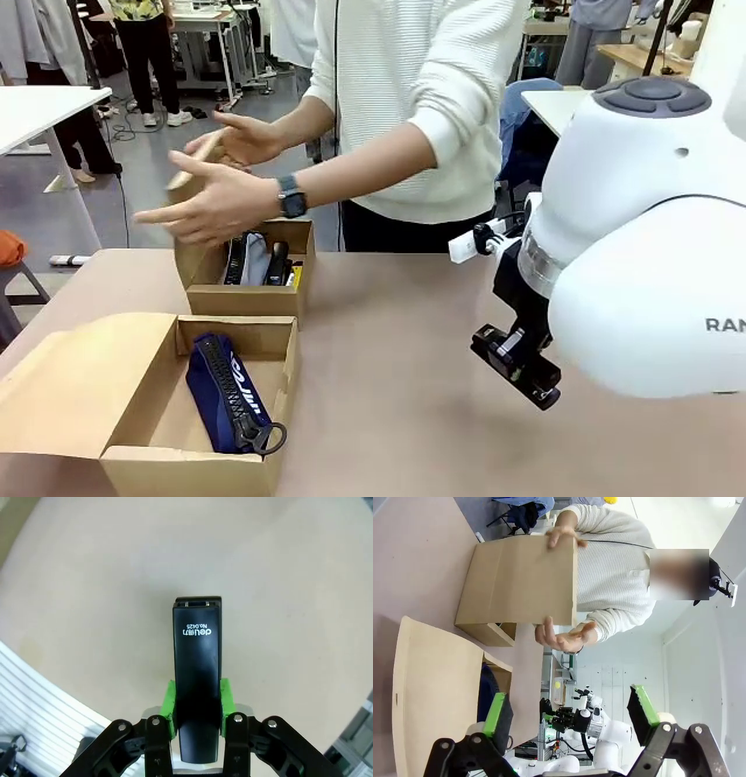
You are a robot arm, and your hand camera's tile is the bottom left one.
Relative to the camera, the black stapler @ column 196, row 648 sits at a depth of 0.124 meters.
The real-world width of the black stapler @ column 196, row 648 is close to 0.028 meters.
